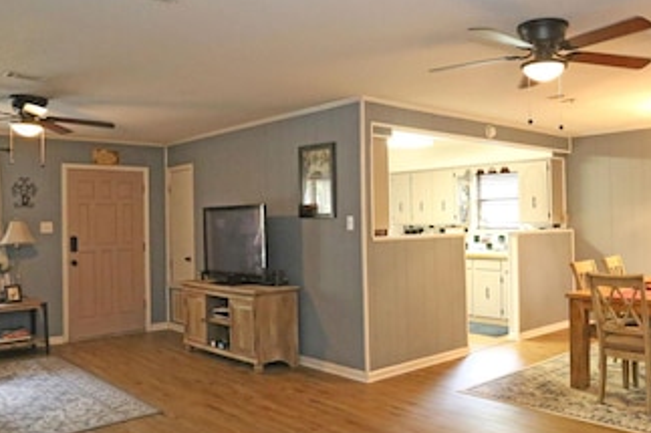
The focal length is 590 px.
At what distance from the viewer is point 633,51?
363 cm

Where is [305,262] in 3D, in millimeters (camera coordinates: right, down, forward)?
(-162, 450, 5842)

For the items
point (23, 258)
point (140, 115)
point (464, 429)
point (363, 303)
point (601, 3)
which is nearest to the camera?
point (601, 3)

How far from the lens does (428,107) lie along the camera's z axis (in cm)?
555

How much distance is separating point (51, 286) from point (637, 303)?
639 cm

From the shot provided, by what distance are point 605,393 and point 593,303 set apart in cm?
77

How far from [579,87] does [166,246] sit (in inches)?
226

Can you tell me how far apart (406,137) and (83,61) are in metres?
3.13

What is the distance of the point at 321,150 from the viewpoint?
560 cm

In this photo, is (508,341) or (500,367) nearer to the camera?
(500,367)

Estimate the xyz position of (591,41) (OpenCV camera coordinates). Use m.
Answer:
(1.27, -0.84, 2.68)

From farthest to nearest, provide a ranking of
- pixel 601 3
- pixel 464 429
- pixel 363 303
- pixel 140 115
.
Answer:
pixel 140 115 → pixel 363 303 → pixel 464 429 → pixel 601 3

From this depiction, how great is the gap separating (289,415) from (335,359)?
121 cm

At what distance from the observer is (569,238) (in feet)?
23.7

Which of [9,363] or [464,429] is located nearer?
[464,429]

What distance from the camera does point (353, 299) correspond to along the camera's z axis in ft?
17.3

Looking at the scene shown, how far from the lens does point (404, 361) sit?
5.41 meters

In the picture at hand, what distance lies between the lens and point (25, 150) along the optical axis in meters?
7.26

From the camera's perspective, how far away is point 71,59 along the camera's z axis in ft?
13.4

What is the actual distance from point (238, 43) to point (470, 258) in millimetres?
4703

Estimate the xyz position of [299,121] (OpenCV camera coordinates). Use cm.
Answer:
(-22, -93, 590)

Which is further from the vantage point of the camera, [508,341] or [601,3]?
[508,341]

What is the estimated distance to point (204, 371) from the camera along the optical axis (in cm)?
572
